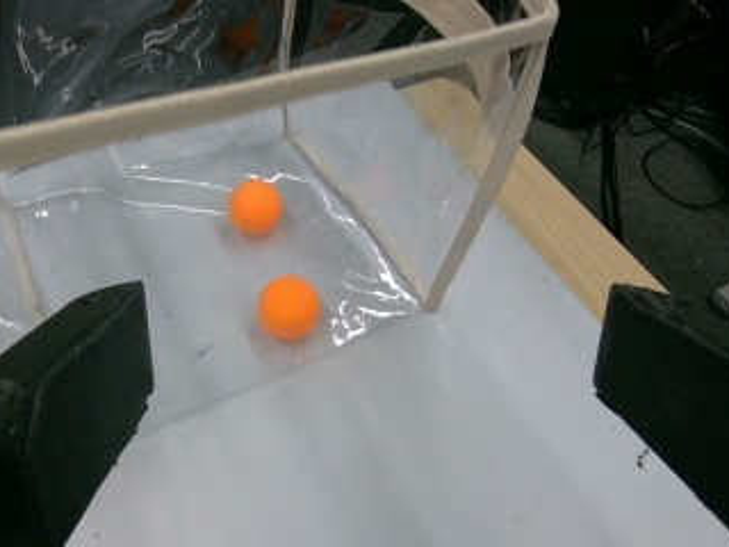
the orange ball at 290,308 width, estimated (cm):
3.8
